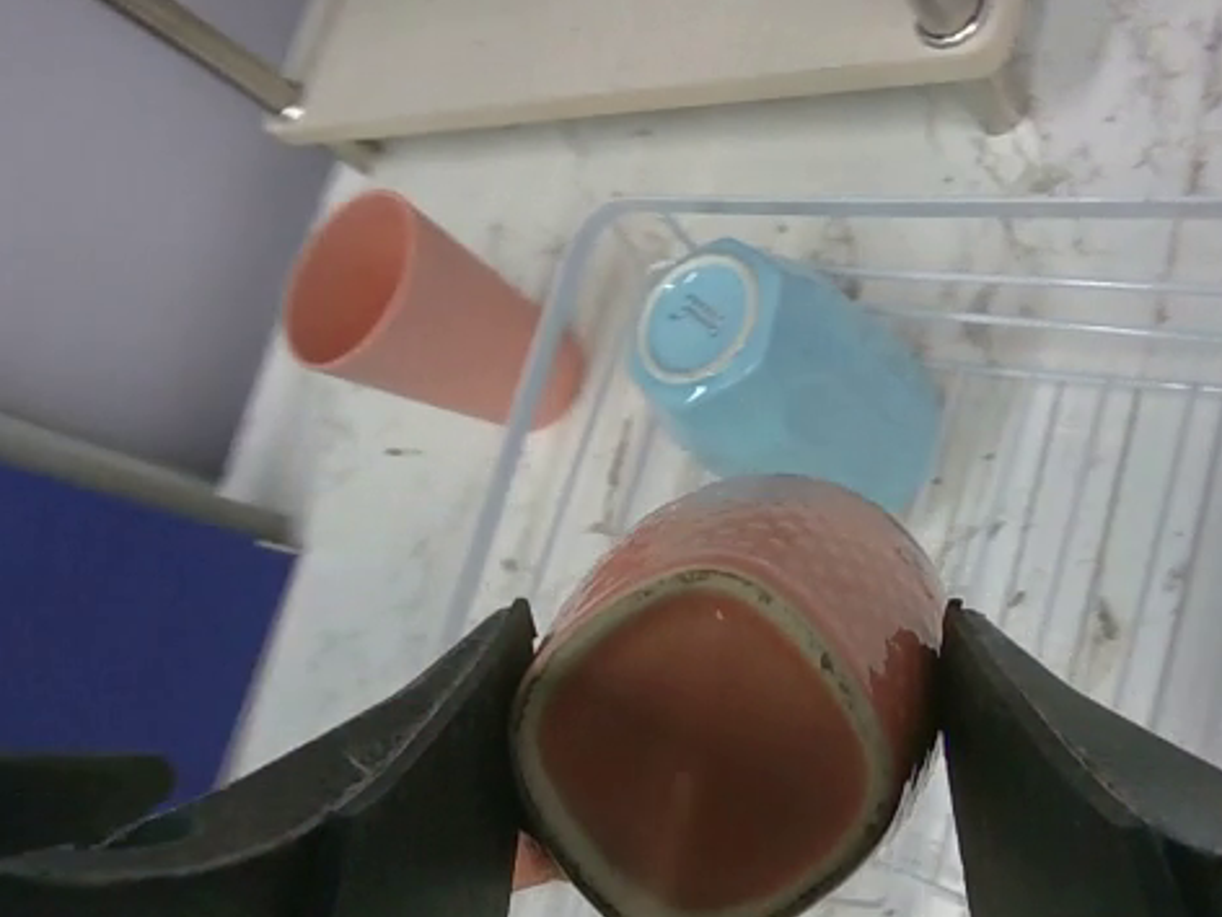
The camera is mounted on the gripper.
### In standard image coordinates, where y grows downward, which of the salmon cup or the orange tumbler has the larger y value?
the salmon cup

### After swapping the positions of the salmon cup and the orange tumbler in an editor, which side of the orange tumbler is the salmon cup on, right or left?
left

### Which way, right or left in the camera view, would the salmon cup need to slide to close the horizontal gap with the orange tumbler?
left

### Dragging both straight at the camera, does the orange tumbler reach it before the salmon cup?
no

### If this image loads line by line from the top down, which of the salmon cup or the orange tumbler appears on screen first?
the orange tumbler

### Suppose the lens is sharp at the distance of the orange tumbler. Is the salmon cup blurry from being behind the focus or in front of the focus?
in front of the focus

